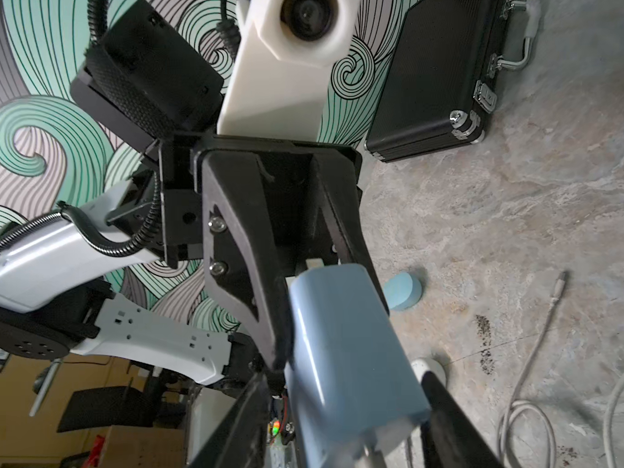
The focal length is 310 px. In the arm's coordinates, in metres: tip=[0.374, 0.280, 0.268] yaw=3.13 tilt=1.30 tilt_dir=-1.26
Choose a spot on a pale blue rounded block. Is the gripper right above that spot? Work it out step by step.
Pale blue rounded block: pixel (345, 352)
Where the gripper would land: (338, 389)
Gap right in the image ~ 0.019 m
Gap up in the image ~ 0.003 m
Image right, in the arm's axes = (cos(yaw), sin(yaw)) = (cos(3.13), sin(3.13)) = (-1.000, 0.012)
Image up, in the arm's axes = (-sin(yaw), cos(yaw)) = (-0.012, -1.000)
Move = gap right * image right + gap up * image up = 0.019 * (-1.000, 0.012) + 0.003 * (-0.012, -1.000) = (-0.019, -0.003) m
Target = tip + move = (0.374, 0.280) + (-0.019, -0.003) = (0.355, 0.277) m
Distance to move = sqrt((-0.019)**2 + (-0.003)**2) = 0.019 m
Lined up (within 0.02 m)? 0.019 < 0.02, so yes
